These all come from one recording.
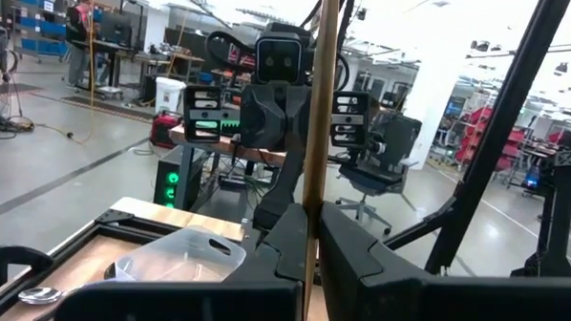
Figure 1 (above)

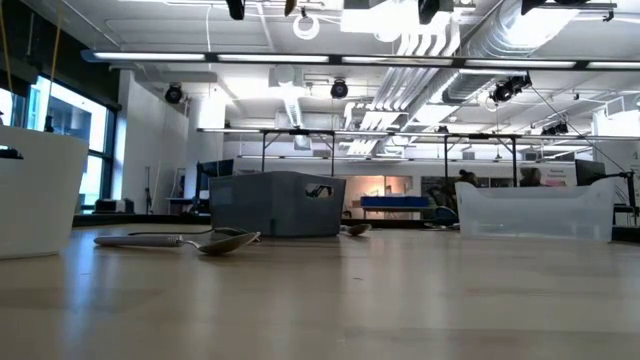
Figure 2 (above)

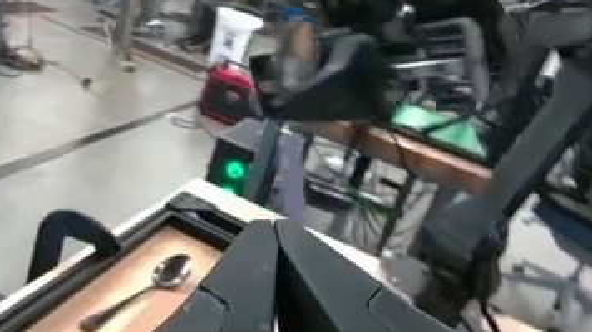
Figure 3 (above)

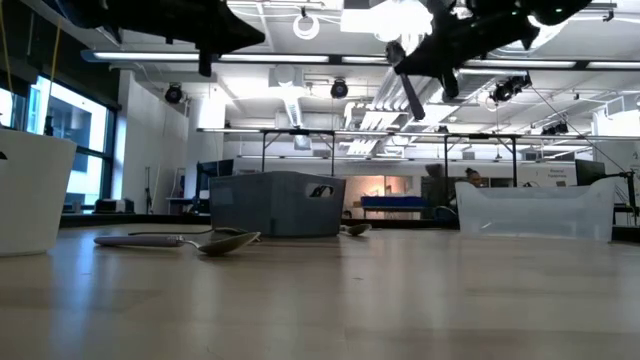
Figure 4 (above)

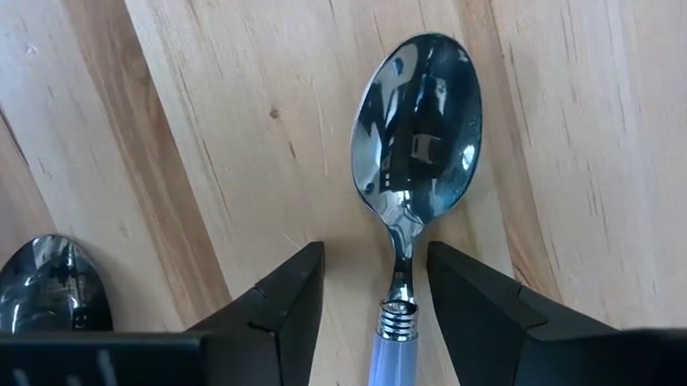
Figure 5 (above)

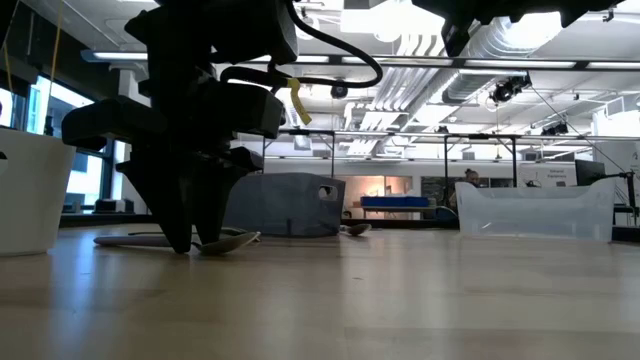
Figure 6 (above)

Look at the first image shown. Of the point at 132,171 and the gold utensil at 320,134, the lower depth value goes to the gold utensil at 320,134.
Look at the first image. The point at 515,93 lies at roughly 2 feet from the camera.
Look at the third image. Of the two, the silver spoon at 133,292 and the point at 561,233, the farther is the point at 561,233.
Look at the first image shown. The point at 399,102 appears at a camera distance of 16 feet.
